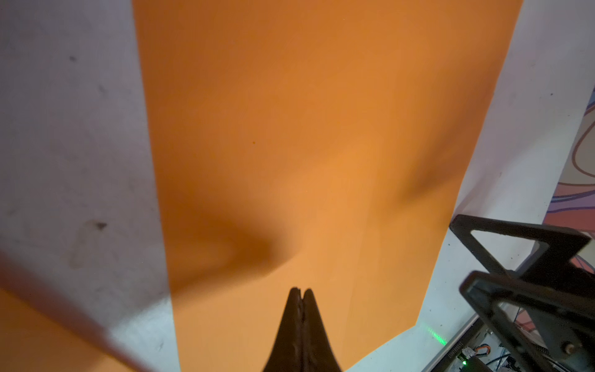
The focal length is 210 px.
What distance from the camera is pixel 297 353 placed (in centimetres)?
6.3

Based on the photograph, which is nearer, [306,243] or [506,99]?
[306,243]

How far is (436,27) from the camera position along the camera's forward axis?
96 millimetres

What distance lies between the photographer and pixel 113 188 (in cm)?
6.4

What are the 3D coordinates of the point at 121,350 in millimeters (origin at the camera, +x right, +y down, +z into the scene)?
(-70, 62, 82)

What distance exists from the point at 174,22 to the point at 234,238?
0.236 feet

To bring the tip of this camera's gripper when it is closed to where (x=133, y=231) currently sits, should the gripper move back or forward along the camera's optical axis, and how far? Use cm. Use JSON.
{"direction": "back", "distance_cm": 2.5}

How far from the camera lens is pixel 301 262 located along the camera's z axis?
0.367 ft

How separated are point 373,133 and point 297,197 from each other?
4.6cm

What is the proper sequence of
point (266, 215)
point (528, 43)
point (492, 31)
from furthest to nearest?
1. point (528, 43)
2. point (492, 31)
3. point (266, 215)

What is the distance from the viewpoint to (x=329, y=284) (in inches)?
5.00

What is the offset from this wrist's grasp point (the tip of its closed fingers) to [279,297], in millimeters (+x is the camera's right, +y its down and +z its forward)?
(-10, 8, 19)

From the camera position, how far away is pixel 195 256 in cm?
8.5

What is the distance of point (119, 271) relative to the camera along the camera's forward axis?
72mm

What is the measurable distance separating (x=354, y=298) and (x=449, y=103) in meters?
0.129

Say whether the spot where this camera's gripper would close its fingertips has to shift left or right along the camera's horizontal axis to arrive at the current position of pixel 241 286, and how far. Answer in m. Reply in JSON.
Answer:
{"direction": "left", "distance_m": 0.027}

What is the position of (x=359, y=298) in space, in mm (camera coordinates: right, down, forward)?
(43, 76, 147)

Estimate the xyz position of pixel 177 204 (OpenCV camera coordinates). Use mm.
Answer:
(-43, 7, 75)

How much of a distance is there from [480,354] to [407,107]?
0.458m

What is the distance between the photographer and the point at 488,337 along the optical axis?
35.2cm

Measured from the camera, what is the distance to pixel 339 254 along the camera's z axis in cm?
12.1

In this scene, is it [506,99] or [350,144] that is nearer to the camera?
[350,144]

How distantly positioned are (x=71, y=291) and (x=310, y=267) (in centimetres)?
9.5

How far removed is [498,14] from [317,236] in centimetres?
15.4

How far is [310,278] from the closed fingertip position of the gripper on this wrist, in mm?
25

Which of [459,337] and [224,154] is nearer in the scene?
[224,154]

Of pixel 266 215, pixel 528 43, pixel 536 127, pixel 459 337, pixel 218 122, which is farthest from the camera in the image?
pixel 459 337
